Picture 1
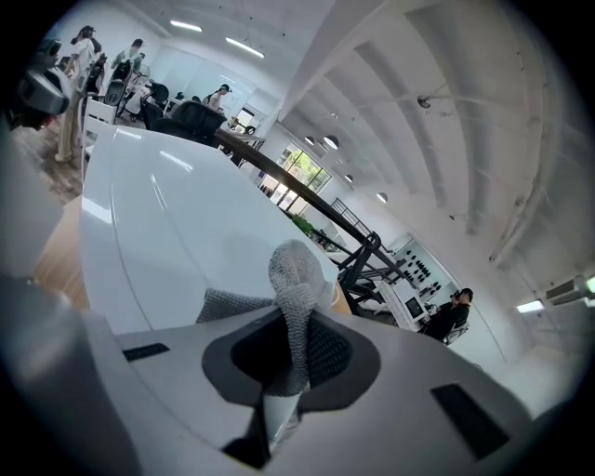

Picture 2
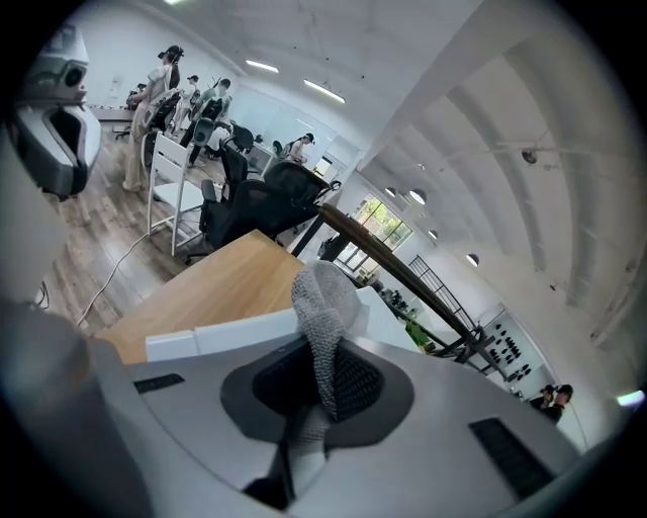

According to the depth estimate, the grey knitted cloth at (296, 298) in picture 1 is 0.1 m from the camera.
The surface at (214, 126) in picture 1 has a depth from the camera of 0.7 m.
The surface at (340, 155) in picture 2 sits 4.5 m from the camera.
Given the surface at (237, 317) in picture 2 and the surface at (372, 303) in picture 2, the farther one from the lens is the surface at (237, 317) in picture 2.
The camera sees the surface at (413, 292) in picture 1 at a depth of 1.6 m.
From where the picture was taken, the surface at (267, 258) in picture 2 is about 0.6 m away.
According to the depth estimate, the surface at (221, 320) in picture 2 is 0.3 m from the camera.
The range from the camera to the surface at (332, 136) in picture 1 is 3.5 m.
